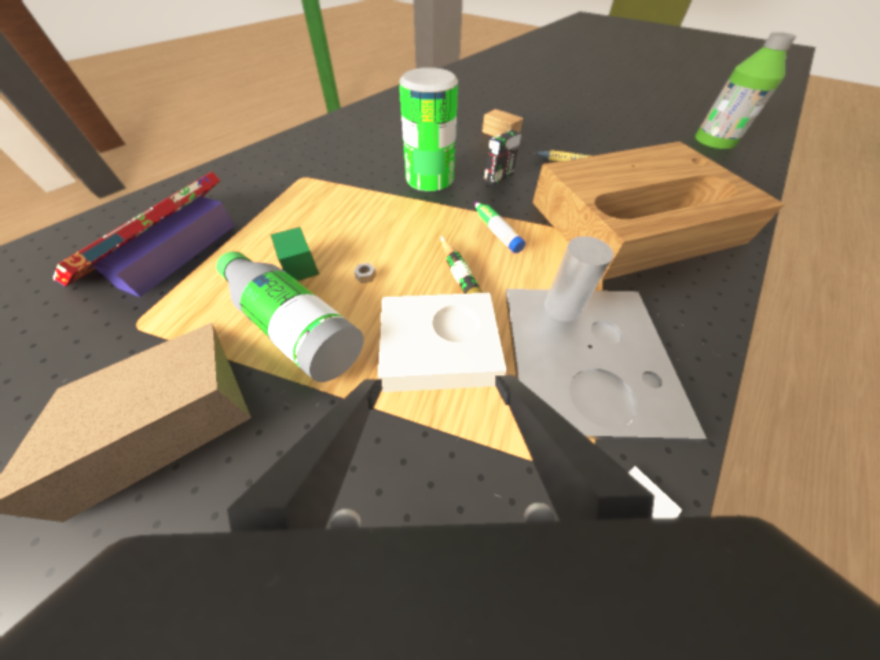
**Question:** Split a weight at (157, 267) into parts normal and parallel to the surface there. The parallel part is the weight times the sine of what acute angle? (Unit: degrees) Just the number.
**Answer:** 90

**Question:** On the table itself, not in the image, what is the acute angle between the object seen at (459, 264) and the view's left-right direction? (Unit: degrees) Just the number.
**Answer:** 70

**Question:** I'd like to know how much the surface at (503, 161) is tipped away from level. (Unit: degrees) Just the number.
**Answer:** 90

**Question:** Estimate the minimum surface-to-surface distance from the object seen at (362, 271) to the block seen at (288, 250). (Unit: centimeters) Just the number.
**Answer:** 3.9

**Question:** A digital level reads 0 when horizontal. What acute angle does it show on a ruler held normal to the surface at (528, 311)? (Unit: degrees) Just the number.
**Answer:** 90

